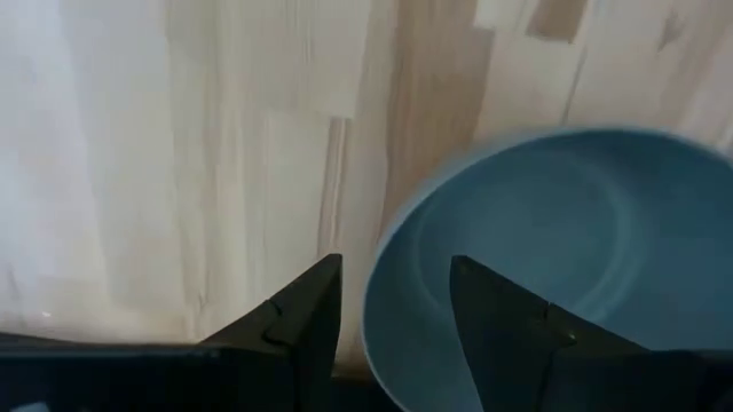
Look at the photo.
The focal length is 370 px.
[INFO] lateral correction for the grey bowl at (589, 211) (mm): right by 103
